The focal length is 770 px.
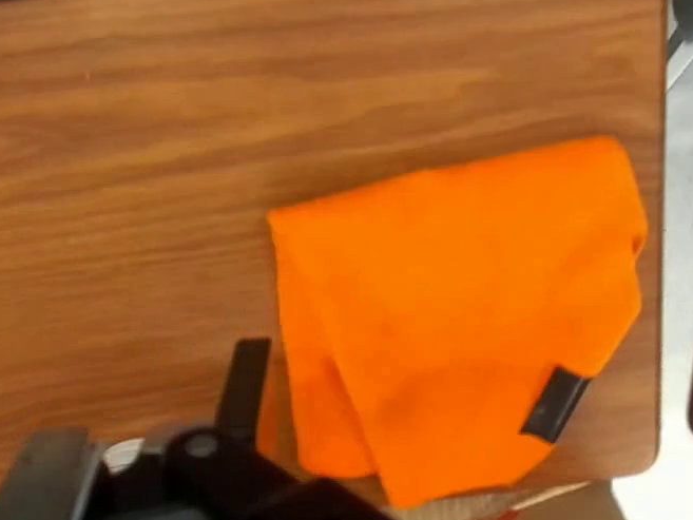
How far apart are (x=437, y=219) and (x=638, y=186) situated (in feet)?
0.30

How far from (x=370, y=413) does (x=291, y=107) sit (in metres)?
0.15

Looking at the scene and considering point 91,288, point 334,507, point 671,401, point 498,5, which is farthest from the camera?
point 671,401

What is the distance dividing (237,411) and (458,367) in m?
0.25

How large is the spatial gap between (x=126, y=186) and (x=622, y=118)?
218 millimetres

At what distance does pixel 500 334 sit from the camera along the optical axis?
35.7 centimetres

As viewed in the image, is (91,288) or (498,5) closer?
(498,5)

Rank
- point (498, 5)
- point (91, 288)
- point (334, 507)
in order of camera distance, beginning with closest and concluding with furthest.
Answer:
point (334, 507) < point (498, 5) < point (91, 288)

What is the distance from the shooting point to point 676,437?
1.22 metres

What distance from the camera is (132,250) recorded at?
1.159 ft

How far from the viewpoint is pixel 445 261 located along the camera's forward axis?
0.34 metres

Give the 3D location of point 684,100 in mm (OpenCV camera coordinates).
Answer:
(450, -212, 1038)

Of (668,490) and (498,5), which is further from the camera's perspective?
(668,490)

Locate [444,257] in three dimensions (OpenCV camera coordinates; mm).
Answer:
(43, -1, 343)

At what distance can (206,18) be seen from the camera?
32.1cm

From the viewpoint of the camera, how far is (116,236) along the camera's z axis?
0.35 metres

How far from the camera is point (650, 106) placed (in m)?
0.33

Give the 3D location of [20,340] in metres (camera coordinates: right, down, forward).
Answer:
(-0.154, 0.038, 0.367)

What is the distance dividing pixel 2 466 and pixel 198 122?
205mm

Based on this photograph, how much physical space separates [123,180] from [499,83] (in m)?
0.17

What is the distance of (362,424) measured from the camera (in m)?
0.37

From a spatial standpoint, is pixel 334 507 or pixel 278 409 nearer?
pixel 334 507

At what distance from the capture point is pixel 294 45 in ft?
1.06
